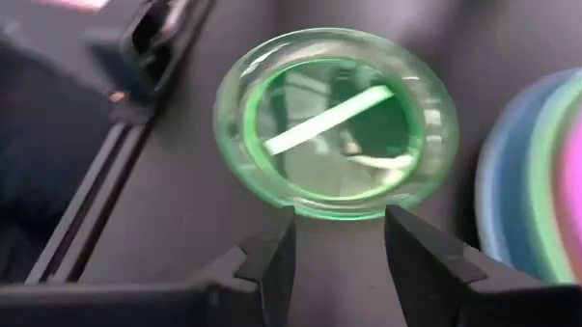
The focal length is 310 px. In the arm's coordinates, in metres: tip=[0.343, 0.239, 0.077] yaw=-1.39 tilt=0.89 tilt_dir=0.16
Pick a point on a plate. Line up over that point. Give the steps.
Plate: pixel (332, 122)
Spot straight below the gripper: (323, 276)
Offset right in the image ≈ 0.007 m
Offset up in the image ≈ 0.107 m
Image right, in the arm's axes = (cos(yaw), sin(yaw)) = (cos(-1.39), sin(-1.39)) = (0.180, -0.984)
Image up, in the arm's axes = (-sin(yaw), cos(yaw)) = (0.984, 0.180)
Move = offset right × image right + offset up × image up = 0.007 × (0.180, -0.984) + 0.107 × (0.984, 0.180) = (0.107, 0.012) m
Target = tip + move = (0.343, 0.239) + (0.107, 0.012) = (0.450, 0.251) m
Distance to move = √(0.107² + 0.012²) = 0.108 m
Lined up before the move (within 0.02 m)? 0.108 ≥ 0.02, so no
